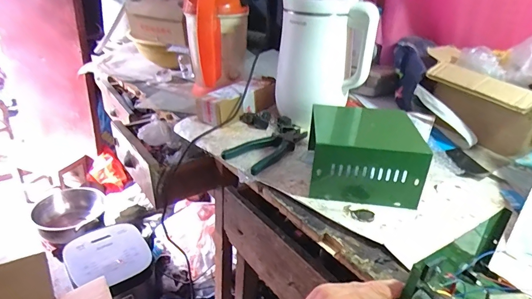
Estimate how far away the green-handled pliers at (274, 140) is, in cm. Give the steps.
Edges: (222, 159), (299, 129)
Real span parallel to the image plane ≈ 16.2 cm
Span in the image = √((299 - 222)² + (159 - 129)²) = 83 px
Focal length ≈ 350 px
Distance from the camera = focal length × real span / span in the image = 350 × 16.2 / 83 = 68.3 cm
